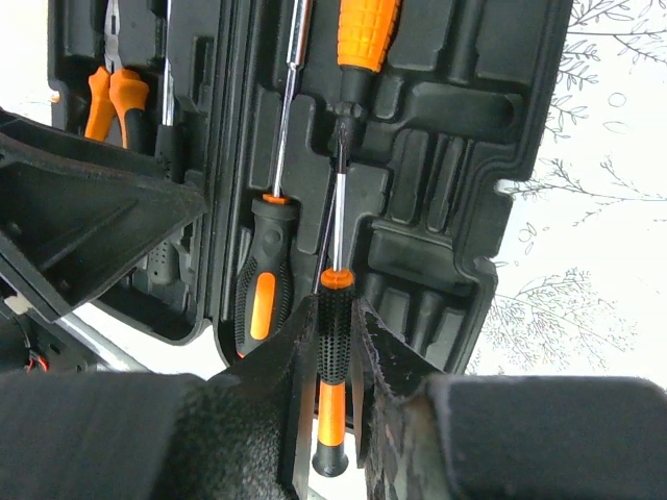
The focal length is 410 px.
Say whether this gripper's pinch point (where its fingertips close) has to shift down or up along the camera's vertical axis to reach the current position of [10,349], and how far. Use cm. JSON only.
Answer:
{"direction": "down", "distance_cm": 6.8}

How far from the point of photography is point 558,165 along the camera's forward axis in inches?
7.13

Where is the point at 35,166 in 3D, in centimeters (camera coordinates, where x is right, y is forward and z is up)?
(-10.9, 14.6, 3.2)

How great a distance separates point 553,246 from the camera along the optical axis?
18.8 cm

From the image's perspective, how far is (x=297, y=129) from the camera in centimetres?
20.6

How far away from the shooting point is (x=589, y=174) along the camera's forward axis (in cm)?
17.7

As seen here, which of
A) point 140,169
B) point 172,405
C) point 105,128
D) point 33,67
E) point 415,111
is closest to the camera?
point 172,405

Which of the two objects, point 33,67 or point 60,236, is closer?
point 60,236

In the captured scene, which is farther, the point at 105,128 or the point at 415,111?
the point at 105,128

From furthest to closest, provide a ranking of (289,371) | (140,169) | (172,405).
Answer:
(140,169)
(289,371)
(172,405)

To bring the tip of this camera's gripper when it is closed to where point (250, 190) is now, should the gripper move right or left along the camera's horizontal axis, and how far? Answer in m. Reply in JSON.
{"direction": "left", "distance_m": 0.047}

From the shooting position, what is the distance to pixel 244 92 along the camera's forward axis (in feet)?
0.685

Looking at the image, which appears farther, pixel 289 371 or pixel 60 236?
pixel 60 236

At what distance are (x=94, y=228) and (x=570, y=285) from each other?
0.700 feet

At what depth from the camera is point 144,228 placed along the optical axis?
18.8 cm

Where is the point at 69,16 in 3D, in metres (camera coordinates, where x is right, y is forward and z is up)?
(-0.168, 0.253, 0.150)

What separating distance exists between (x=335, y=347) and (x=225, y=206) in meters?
0.114

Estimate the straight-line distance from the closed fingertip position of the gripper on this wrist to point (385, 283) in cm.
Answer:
5.9

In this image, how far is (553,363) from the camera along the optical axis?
0.650 ft

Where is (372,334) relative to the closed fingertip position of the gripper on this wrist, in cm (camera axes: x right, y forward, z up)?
(1.0, -4.6, -0.2)

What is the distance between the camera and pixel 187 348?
307 millimetres

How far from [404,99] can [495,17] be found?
50mm

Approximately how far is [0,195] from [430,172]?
6.70 inches

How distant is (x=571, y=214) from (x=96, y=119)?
0.287 meters

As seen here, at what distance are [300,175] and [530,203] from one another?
0.112 m

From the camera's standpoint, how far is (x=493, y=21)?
0.159 m

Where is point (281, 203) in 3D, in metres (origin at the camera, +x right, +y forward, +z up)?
(-0.029, 0.218, 0.027)
